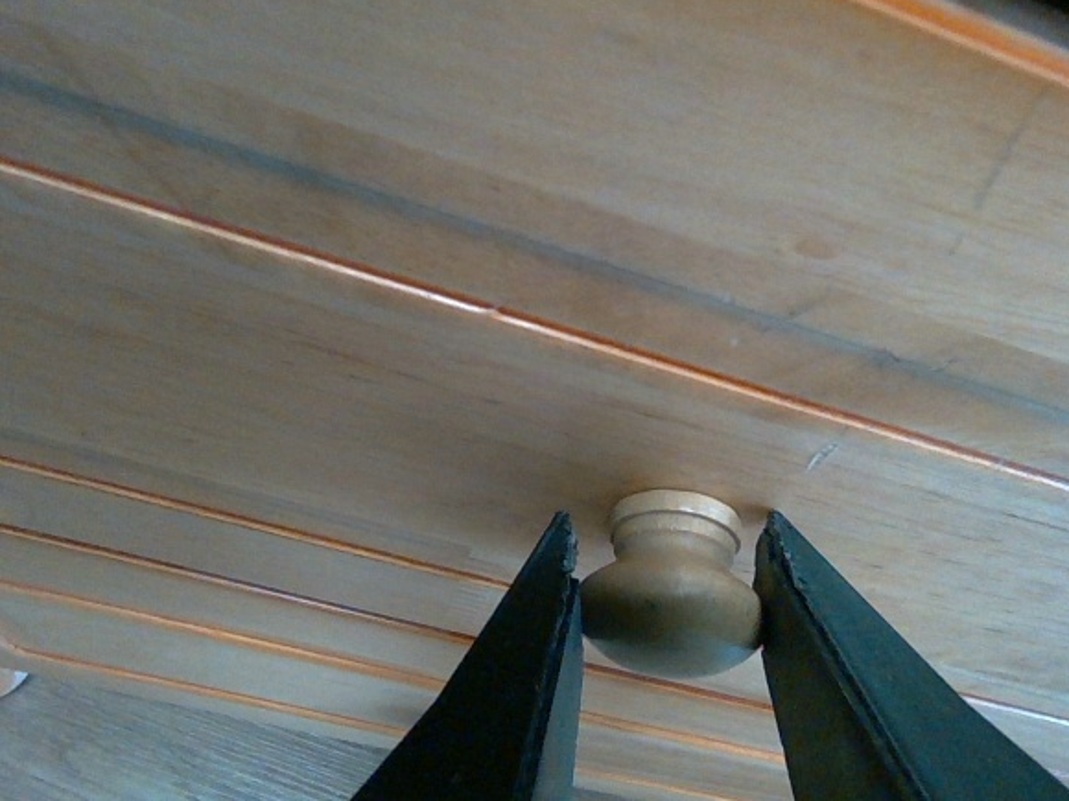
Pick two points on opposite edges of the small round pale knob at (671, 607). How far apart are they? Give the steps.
Physical size ≈ 2.3 cm
Endpoints: (671, 490), (671, 676)
Size in the image = 676 − 490 = 186 px
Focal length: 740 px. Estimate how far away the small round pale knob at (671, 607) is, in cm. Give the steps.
Distance from the camera = focal length × physical size / size in the image = 740 × 2.3 / 186 = 9.2 cm
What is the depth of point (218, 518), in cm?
12.0
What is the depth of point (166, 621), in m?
0.17
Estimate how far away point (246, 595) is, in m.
0.15
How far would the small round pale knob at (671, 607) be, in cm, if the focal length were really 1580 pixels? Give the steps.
Distance from the camera = focal length × physical size / size in the image = 1580 × 2.3 / 186 = 19.5 cm
